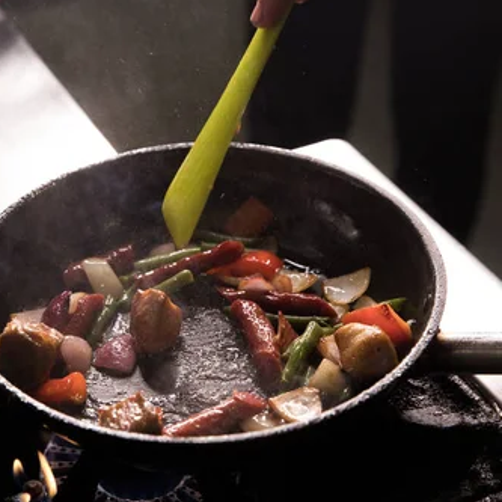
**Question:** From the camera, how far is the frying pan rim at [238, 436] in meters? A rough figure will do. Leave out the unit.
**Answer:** 0.67

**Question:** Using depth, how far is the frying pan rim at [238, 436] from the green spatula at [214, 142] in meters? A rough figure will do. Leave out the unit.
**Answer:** 0.22

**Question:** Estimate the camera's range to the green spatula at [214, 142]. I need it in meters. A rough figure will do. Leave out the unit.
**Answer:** 0.83

